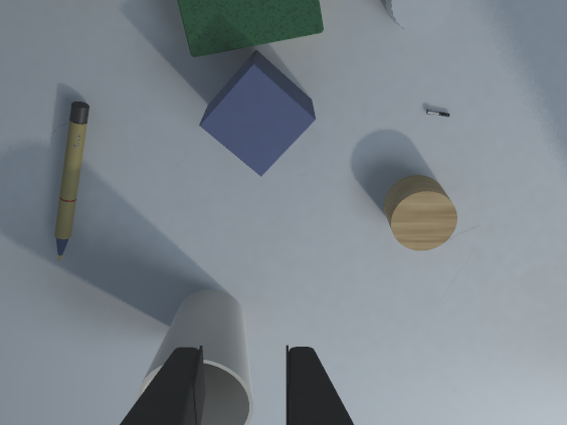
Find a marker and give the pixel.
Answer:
(70,174)

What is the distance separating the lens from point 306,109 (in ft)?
1.32

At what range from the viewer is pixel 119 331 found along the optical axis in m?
0.54

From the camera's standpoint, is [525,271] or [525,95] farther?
[525,271]

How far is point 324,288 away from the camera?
1.711 feet

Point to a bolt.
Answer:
(436, 113)

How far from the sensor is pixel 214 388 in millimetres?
497

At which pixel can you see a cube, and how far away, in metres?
(258, 114), 0.398 metres

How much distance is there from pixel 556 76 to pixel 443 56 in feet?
0.29

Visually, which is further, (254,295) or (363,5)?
(254,295)

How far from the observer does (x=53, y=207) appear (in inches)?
19.19

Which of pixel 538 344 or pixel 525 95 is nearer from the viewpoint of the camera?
pixel 525 95

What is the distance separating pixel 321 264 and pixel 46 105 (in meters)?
0.26

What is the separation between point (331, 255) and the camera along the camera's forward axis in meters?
0.51

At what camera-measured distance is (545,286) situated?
1.713 feet

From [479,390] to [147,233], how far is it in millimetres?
344

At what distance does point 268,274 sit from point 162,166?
131mm

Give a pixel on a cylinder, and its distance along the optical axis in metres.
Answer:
(419, 213), 0.454 metres

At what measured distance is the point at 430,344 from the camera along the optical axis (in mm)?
547

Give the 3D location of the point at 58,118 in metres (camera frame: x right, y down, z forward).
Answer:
(-0.173, -0.073, 0.456)

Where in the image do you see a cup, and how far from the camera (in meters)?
(222,349), 0.437 meters

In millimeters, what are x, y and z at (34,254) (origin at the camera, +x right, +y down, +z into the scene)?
(-211, 36, 506)
